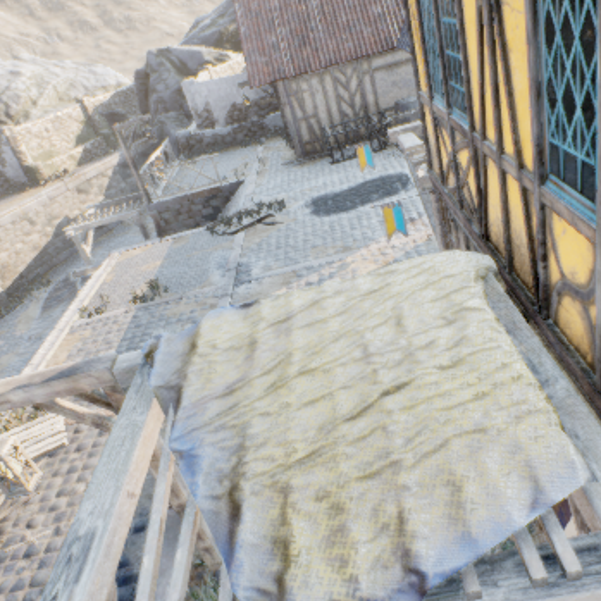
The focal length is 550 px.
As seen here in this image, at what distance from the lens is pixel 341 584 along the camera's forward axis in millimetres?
2325

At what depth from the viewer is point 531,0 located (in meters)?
2.75

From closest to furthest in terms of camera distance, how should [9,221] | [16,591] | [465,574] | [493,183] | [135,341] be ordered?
[465,574]
[493,183]
[16,591]
[135,341]
[9,221]

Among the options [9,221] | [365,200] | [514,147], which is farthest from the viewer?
[9,221]

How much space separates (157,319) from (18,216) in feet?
62.7

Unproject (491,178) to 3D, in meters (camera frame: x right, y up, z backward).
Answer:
(1.49, 0.94, -4.27)

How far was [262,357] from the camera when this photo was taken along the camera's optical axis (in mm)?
4122

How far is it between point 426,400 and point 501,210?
1.69m

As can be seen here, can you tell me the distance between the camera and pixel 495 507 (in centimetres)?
244

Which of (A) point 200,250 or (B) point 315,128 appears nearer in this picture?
(A) point 200,250

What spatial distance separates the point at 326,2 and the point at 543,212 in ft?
66.9

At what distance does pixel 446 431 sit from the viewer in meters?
2.92

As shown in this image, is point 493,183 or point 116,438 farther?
point 493,183

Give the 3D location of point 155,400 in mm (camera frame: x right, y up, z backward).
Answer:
(-1090, -772, -4224)

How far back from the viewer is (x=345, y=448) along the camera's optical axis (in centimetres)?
304

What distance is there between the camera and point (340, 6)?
20.7 metres

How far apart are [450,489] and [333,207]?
1398cm

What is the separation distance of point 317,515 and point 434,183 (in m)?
4.91

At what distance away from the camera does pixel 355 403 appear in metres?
3.36

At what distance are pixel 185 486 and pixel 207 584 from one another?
1.17 m

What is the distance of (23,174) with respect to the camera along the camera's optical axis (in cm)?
3240

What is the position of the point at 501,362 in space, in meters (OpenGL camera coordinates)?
(1.24, -0.39, -3.29)

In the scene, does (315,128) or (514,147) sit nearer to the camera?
(514,147)
